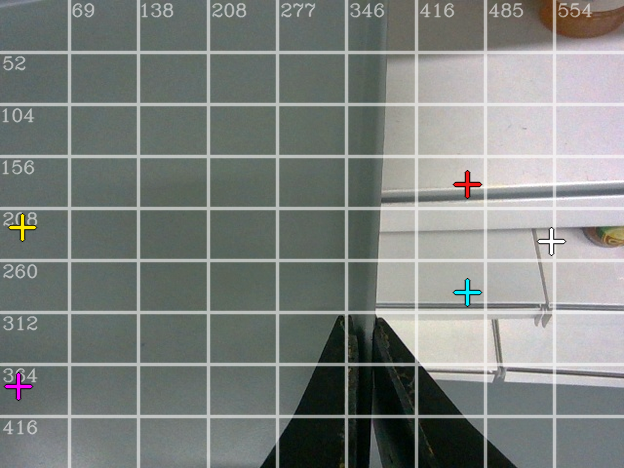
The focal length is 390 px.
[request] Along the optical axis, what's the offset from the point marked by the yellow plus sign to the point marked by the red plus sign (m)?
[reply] 0.12 metres farther.
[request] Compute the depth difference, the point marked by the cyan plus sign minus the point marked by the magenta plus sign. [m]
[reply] Close to 0.39 metres.
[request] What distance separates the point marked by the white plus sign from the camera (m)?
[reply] About 0.53 metres.
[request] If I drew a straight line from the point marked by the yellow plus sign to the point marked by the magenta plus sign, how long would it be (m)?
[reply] Around 0.06 metres.
